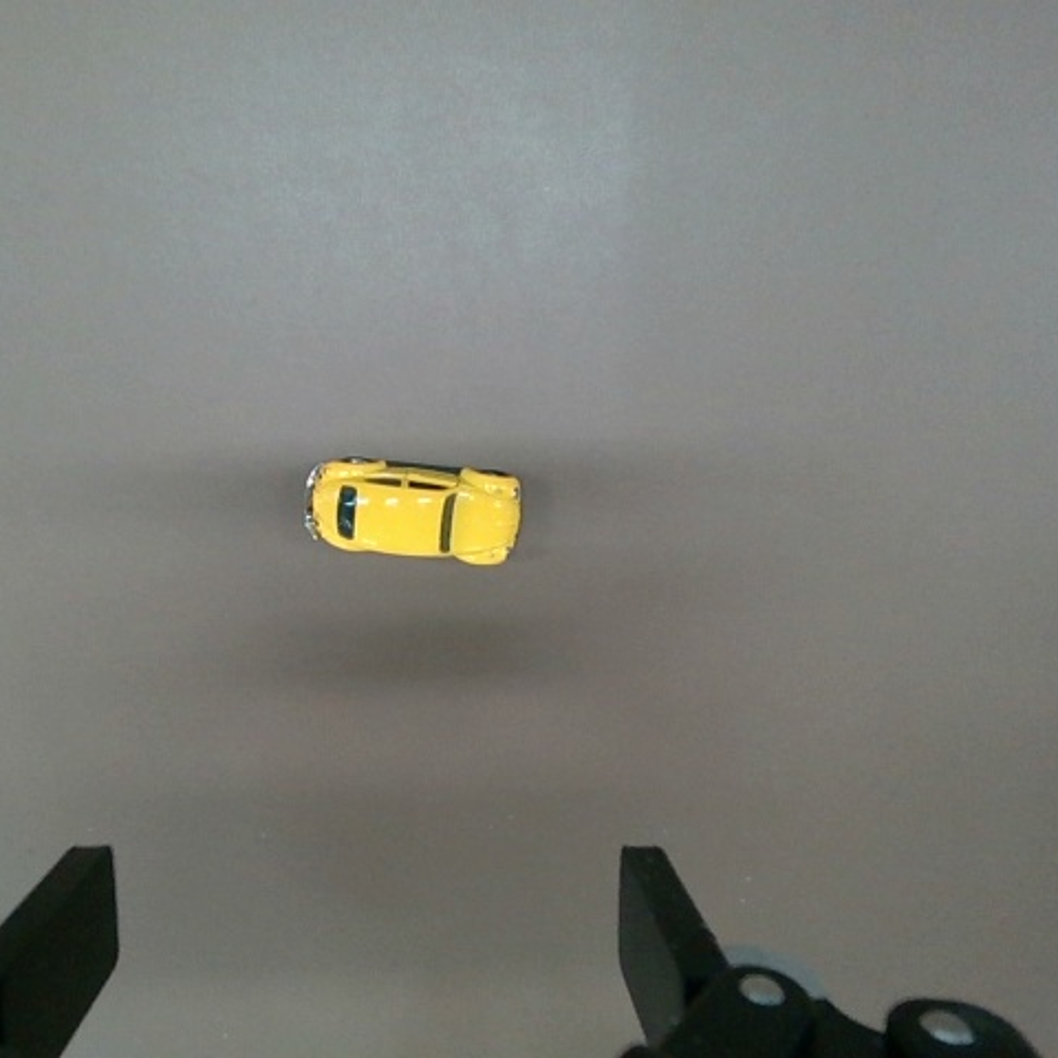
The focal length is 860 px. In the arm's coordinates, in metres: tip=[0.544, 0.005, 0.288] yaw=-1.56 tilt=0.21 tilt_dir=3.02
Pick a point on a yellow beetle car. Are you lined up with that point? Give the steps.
Yellow beetle car: pixel (366, 505)
Spot straight below the gripper: (418, 510)
Offset right in the image ≈ -0.025 m
Offset up in the image ≈ 0.002 m
Image right, in the arm's axes = (cos(yaw), sin(yaw)) = (cos(-1.56), sin(-1.56)) = (0.011, -1.000)
Image up, in the arm's axes = (-sin(yaw), cos(yaw)) = (1.000, 0.011)
Move = offset right × image right + offset up × image up = -0.025 × (0.011, -1.000) + 0.002 × (1.000, 0.011) = (0.002, 0.025) m
New position = tip + move = (0.544, 0.005) + (0.002, 0.025) = (0.546, 0.030) m
Length of the move = √(0.002² + 0.025²) = 0.025 m
Lined up (within 0.02 m)? 0.025 ≥ 0.02, so no
